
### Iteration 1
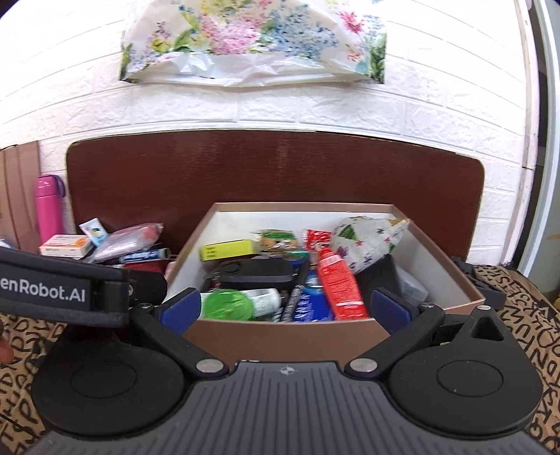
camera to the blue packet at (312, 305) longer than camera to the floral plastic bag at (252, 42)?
No.
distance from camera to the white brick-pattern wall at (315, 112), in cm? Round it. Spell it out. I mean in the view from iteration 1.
Forty-one centimetres.

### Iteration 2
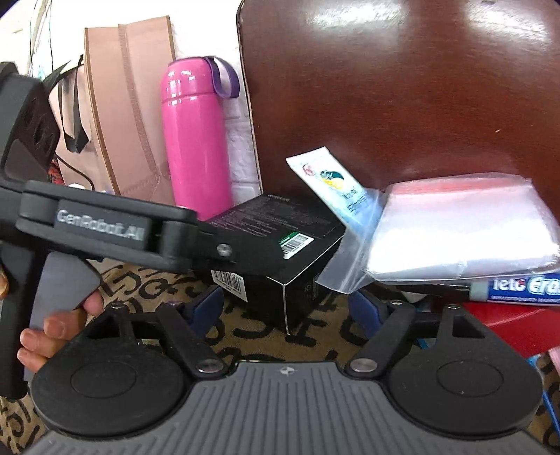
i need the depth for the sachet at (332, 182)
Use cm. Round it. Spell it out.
Eighteen centimetres.
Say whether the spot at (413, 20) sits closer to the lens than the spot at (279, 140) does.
Yes.
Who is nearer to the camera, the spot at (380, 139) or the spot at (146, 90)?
The spot at (380, 139).
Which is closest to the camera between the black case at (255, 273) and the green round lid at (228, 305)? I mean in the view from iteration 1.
The green round lid.
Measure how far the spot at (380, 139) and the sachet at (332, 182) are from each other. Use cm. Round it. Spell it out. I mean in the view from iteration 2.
Five centimetres.
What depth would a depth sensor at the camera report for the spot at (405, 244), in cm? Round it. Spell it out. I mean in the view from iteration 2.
Twelve centimetres.
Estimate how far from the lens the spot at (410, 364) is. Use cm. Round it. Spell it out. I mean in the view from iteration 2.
Five centimetres.
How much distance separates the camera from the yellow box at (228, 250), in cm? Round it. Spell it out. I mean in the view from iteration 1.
Thirty-three centimetres.
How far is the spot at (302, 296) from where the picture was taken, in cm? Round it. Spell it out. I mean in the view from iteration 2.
Fifteen centimetres.
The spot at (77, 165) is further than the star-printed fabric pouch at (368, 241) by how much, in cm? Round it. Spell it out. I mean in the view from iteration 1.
Nine centimetres.
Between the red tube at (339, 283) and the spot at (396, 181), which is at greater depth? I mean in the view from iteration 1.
The spot at (396, 181).
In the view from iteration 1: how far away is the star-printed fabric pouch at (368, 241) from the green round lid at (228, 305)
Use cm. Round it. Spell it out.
Eighteen centimetres.
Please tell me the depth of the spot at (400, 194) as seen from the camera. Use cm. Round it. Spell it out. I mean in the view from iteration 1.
Forty-three centimetres.
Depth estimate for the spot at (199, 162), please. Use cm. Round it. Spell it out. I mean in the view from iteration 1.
Forty-one centimetres.
